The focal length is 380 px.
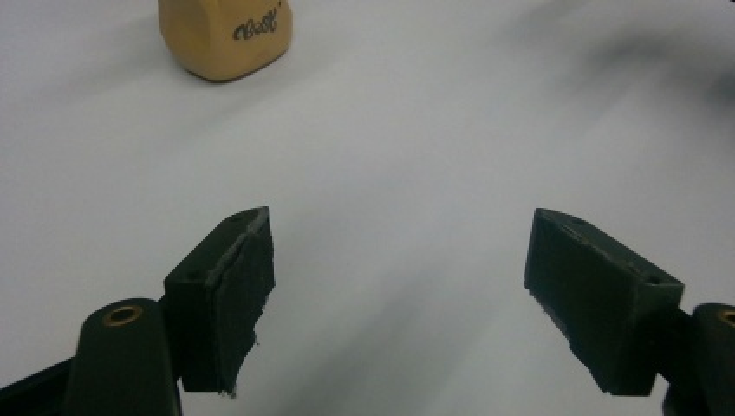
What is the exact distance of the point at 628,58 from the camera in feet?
1.056

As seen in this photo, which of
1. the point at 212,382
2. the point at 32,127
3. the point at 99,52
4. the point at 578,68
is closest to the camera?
the point at 212,382

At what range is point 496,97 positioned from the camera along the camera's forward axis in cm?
27.1

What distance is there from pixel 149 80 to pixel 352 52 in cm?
14.0

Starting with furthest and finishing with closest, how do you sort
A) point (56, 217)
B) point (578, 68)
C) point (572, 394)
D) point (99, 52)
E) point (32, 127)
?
point (578, 68), point (99, 52), point (32, 127), point (56, 217), point (572, 394)

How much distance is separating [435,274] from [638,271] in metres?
0.121

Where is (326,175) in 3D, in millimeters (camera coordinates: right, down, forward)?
(-23, -18, 215)

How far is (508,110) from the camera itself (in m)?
0.265

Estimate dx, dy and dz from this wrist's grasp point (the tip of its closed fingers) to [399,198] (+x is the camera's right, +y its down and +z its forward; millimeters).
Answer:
(8, -13, 98)

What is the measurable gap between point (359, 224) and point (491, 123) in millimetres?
124

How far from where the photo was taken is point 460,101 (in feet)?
0.869

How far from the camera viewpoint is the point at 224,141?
0.221 meters

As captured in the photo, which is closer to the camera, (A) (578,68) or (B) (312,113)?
(B) (312,113)

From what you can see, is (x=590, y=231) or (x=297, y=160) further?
(x=297, y=160)

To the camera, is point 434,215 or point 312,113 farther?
point 312,113

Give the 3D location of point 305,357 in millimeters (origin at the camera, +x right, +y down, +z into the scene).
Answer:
(-26, 63, 159)

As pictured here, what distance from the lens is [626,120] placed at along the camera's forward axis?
27.4 cm

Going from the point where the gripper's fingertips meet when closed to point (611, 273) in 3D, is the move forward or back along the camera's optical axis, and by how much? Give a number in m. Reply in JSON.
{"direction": "back", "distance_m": 0.041}

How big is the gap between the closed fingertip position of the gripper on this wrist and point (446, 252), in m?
0.089

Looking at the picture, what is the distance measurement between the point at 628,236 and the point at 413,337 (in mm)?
143

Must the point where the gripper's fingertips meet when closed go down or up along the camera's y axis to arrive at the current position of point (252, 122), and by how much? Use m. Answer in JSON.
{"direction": "up", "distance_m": 0.061}

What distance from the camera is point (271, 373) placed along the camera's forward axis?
0.154 metres

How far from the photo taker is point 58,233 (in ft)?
0.585

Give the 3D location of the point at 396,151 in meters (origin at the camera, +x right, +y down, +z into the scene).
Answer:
(0.017, -0.035, 0.231)

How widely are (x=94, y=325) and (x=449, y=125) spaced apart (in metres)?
0.224

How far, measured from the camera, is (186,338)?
0.069 metres

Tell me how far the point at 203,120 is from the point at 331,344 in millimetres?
154
